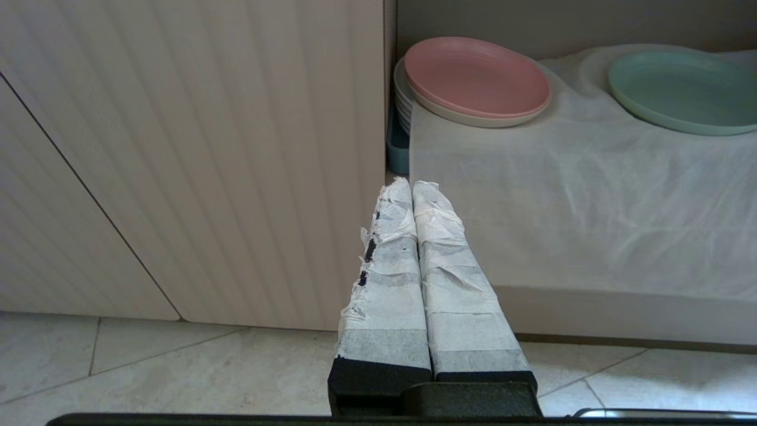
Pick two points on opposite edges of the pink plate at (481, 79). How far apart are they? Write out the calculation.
True size ≈ 19.4 cm
Edges: (404, 62), (549, 94)
Size in the image = √((549 - 404)² + (94 - 62)²) = 148 px
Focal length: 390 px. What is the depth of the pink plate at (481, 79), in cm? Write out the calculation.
Depth = focal length · true size / size in the image = 390 · 19.4 / 148 = 51.1 cm
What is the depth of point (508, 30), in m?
0.689
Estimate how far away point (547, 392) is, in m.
0.717
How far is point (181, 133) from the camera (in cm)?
43.1
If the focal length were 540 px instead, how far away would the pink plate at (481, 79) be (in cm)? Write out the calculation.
Depth = focal length · true size / size in the image = 540 · 19.4 / 148 = 70.8 cm
